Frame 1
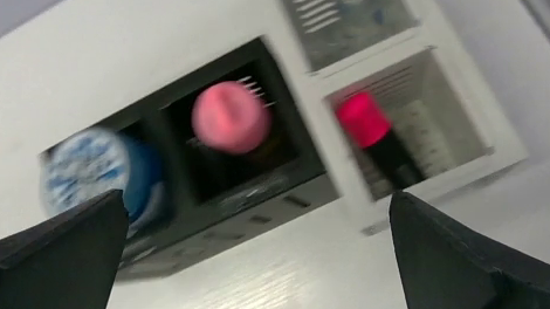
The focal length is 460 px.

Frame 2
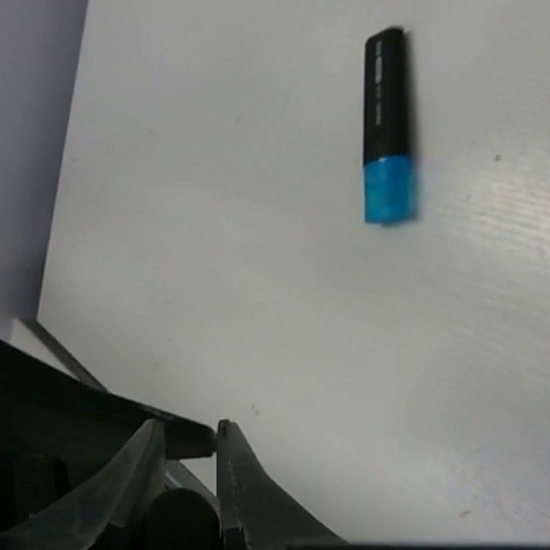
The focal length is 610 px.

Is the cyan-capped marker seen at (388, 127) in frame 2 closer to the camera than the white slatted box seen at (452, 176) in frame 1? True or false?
false

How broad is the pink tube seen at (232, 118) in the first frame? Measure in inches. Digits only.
2.0

